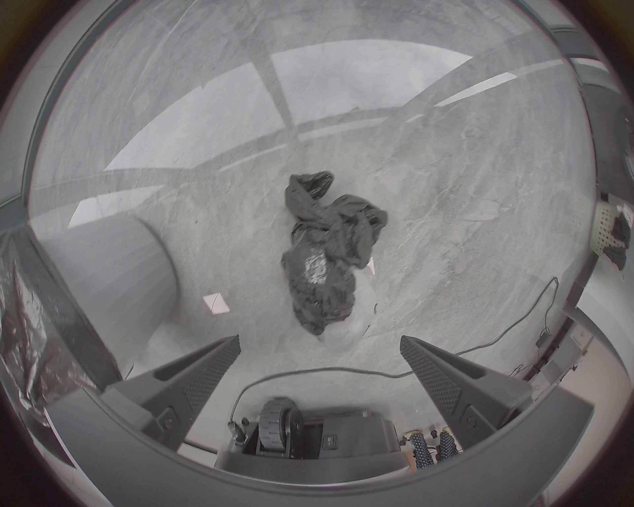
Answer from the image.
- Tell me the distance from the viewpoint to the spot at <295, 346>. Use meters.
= 0.259
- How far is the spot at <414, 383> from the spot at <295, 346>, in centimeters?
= 36.3
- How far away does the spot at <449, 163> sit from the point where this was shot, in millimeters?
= 154
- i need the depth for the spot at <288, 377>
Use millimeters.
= 298
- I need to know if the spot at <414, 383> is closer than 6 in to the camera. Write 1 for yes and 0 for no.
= 0
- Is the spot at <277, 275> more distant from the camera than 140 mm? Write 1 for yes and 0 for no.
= 1
